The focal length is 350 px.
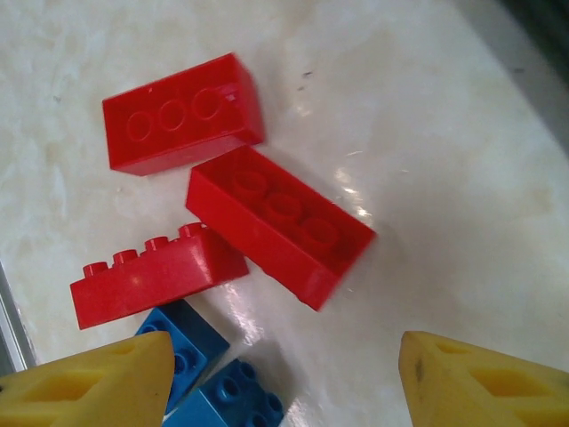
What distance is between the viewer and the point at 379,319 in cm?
13.5

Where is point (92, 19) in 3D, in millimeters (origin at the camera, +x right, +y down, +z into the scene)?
(-103, -106, 185)

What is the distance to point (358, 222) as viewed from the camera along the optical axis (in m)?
0.129

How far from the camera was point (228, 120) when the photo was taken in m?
0.133

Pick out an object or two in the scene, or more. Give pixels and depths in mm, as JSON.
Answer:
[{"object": "red bricks", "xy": [276, 222], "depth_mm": 116}]

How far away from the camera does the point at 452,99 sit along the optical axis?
0.132 meters

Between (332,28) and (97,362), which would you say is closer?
(97,362)

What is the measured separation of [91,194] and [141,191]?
1.23 inches

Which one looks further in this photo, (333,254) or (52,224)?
(52,224)

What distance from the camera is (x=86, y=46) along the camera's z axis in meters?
0.185

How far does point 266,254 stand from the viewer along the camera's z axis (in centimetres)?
11.8

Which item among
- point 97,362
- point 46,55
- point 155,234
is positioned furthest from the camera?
point 46,55

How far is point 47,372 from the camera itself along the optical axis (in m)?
0.068

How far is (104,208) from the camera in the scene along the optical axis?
17.6 centimetres

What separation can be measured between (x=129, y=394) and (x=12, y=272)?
0.171 m

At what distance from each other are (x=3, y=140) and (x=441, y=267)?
9.41 inches

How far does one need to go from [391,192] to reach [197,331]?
0.319 ft

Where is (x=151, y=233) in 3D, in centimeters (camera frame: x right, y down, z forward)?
(-6.4, 0.8, 16.7)
